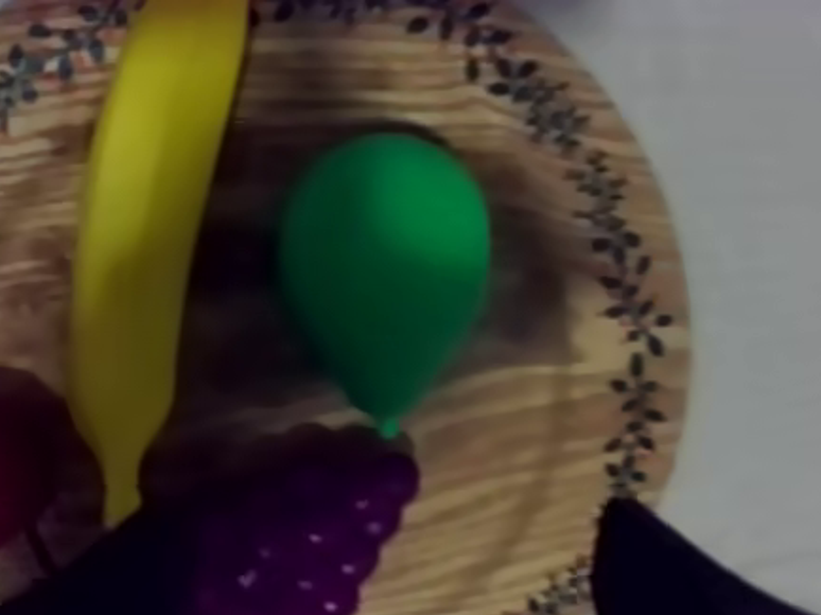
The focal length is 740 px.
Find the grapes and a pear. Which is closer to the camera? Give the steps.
Grapes: at (279, 549), depth: about 21.4 cm
Pear: at (384, 256), depth: about 19.1 cm
Comparison: 19.1 < 21.4
Closer: pear
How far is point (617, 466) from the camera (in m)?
0.274
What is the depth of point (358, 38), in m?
0.216
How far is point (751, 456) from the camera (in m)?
0.303
